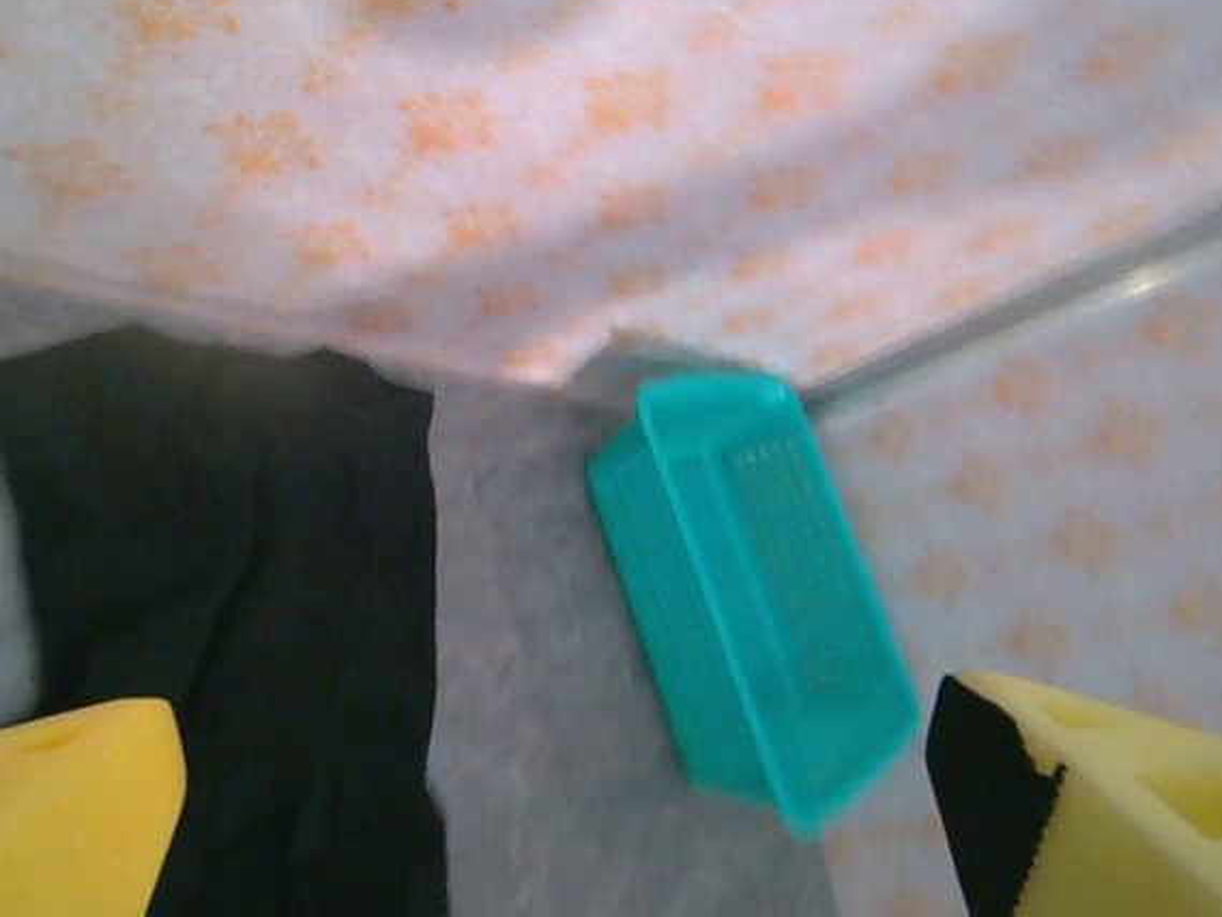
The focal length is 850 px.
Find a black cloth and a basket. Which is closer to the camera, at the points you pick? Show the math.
Black cloth: pixel (228, 507), depth ≈ 48.7 cm
Basket: pixel (776, 660), depth ≈ 80.9 cm
Compare the depths: 48.7 < 80.9
Closer to the camera: black cloth
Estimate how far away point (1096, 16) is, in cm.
42.5
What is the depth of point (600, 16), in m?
0.38
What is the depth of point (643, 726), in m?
0.67
